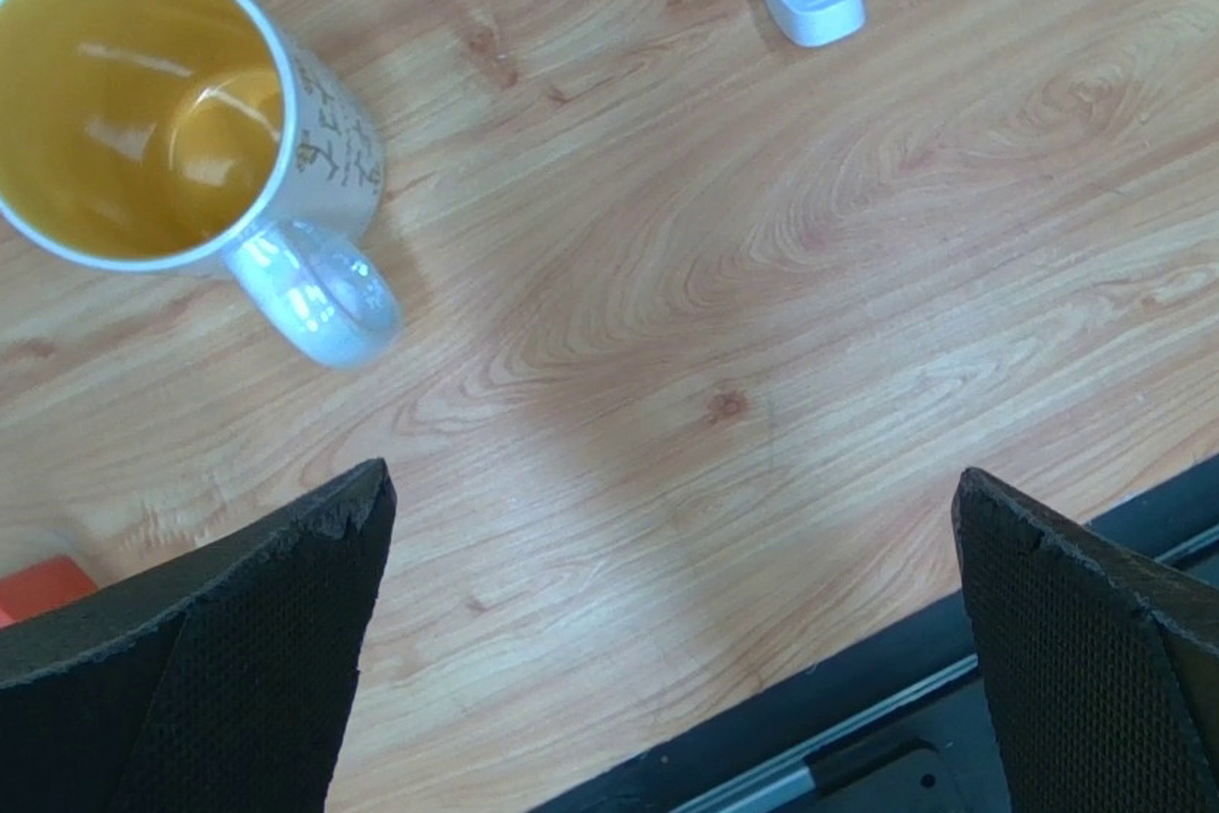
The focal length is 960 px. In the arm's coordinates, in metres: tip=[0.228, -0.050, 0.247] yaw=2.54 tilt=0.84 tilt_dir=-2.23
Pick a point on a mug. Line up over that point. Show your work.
Mug: at (169, 135)
Spot straight below the gripper: (637, 398)
Offset right in the picture ≈ -0.176 m
Offset up in the picture ≈ 0.097 m
Picture right, in the arm's axes = (cos(yaw), sin(yaw)) = (cos(2.54), sin(2.54)) = (-0.824, 0.566)
Picture up, in the arm's axes = (-sin(yaw), cos(yaw)) = (-0.566, -0.824)
Move = offset right · picture right + offset up · picture up = -0.176 · (-0.824, 0.566) + 0.097 · (-0.566, -0.824) = (0.090, -0.180) m
Target = tip + move = (0.228, -0.050) + (0.090, -0.180) = (0.318, -0.230) m
Distance to move = √(0.090² + (-0.180)²) = 0.201 m
Lined up before the move (within 0.02 m)? 0.201 ≥ 0.02, so no
